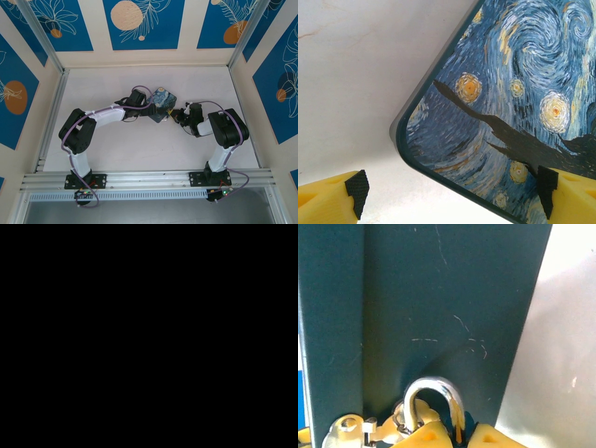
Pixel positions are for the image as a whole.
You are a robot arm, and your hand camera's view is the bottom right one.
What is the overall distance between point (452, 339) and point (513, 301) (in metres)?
0.026

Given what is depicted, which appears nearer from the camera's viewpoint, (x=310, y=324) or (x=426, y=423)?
(x=310, y=324)

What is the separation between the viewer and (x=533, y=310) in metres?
0.094

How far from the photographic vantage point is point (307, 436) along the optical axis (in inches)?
9.67

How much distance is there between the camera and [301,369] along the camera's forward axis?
742 mm

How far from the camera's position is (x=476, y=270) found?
3.27 inches

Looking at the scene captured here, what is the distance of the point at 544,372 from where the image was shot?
9.0cm

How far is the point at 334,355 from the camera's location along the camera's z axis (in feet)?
0.260

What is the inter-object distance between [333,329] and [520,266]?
63 mm

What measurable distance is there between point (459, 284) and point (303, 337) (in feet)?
0.160

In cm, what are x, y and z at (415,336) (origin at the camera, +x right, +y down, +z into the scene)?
(-1.0, 0.0, 8.6)

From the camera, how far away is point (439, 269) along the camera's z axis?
0.260 ft

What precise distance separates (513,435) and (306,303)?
0.092 metres

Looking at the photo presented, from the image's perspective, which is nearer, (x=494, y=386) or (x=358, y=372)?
(x=358, y=372)

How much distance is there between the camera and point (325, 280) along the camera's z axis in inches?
2.75

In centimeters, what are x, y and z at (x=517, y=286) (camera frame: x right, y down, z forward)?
(2.5, -1.7, 9.1)
